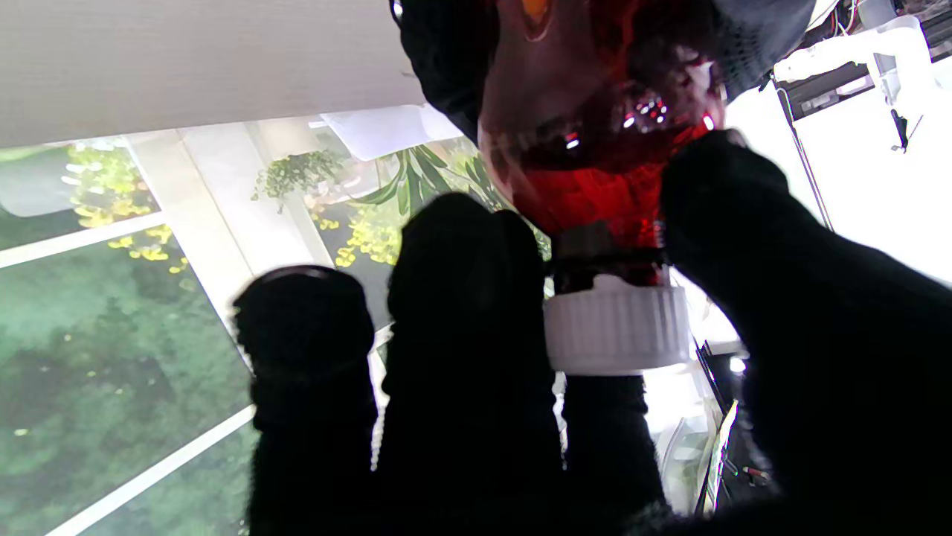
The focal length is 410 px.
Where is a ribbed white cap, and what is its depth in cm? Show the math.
Position in the image: (616, 324)
Opposite edges: (545, 330), (688, 318)
Size in the image = sqrt((688 - 545)**2 + (330 - 318)**2) = 144 px
Physical size ~ 2.9 cm
Distance = focal length * physical size / size in the image = 410 * 2.9 / 144 = 8.3 cm
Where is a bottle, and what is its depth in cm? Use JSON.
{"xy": [603, 91], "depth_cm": 8.3}
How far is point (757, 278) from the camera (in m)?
0.063
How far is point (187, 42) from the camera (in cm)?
29.8
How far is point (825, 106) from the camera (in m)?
3.071
